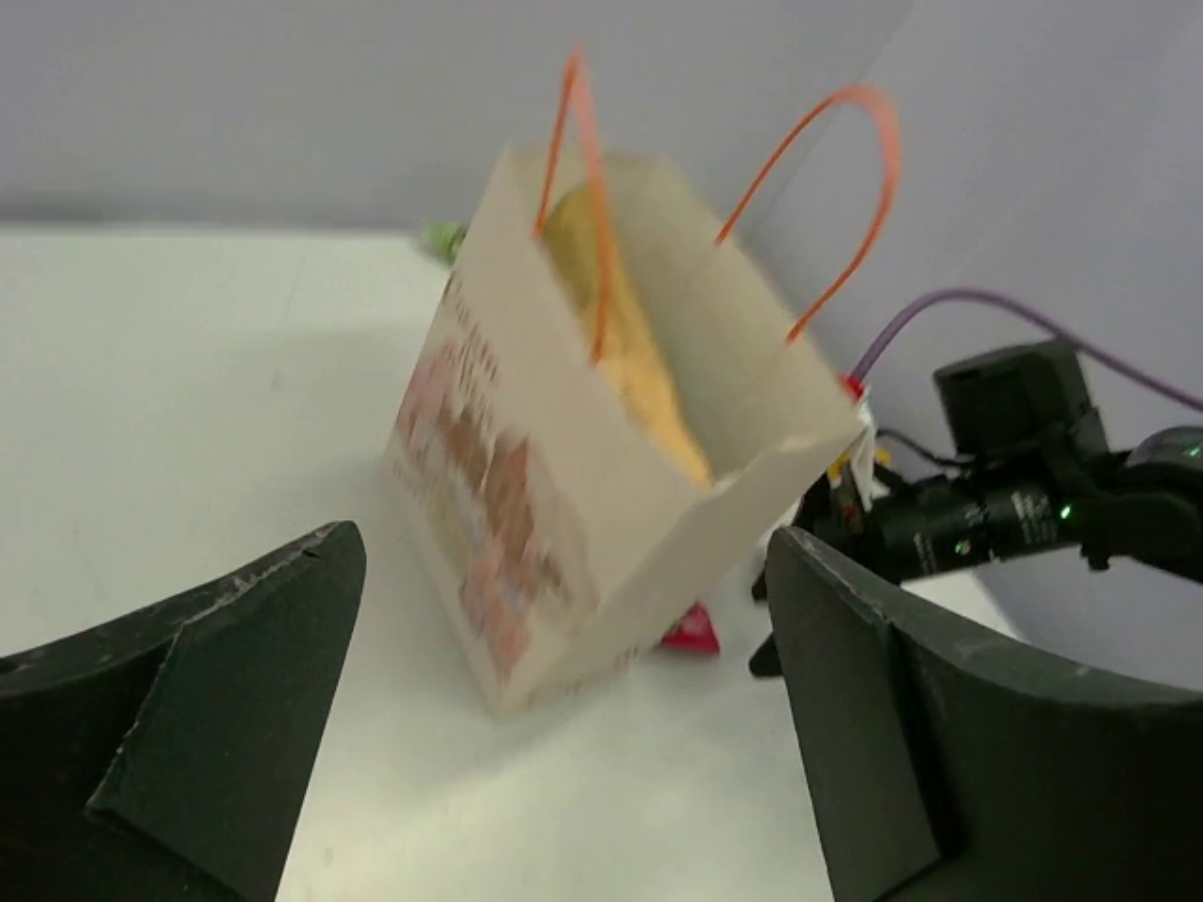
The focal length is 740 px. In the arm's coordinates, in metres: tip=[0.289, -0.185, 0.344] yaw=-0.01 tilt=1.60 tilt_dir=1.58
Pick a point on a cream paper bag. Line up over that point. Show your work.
Cream paper bag: pixel (566, 544)
Spot straight below the gripper: (313, 875)
Error right in the image ≈ 0.066 m
Error up in the image ≈ 0.119 m
Image right, in the arm's axes = (cos(yaw), sin(yaw)) = (cos(-0.01), sin(-0.01)) = (1.000, -0.010)
Image up, in the arm's axes = (-sin(yaw), cos(yaw)) = (0.010, 1.000)
Move = error right × image right + error up × image up = 0.066 × (1.000, -0.010) + 0.119 × (0.010, 1.000) = (0.067, 0.118) m
New position = tip + move = (0.289, -0.185) + (0.067, 0.118) = (0.356, -0.067) m
Distance to move = √(0.067² + 0.118²) = 0.136 m
Lined up before the move (within 0.02 m)? 0.136 ≥ 0.02, so no
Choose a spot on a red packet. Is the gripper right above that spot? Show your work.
Red packet: pixel (690, 634)
Spot straight below the gripper: (313, 875)
Error right in the image ≈ 0.222 m
Error up in the image ≈ 0.173 m
Image right, in the arm's axes = (cos(yaw), sin(yaw)) = (cos(-0.01), sin(-0.01)) = (1.000, -0.010)
Image up, in the arm's axes = (-sin(yaw), cos(yaw)) = (0.010, 1.000)
Move = error right × image right + error up × image up = 0.222 × (1.000, -0.010) + 0.173 × (0.010, 1.000) = (0.224, 0.171) m
New position = tip + move = (0.289, -0.185) + (0.224, 0.171) = (0.513, -0.014) m
Distance to move = √(0.224² + 0.171²) = 0.282 m
Lined up (within 0.02 m)? 0.282 ≥ 0.02, so no
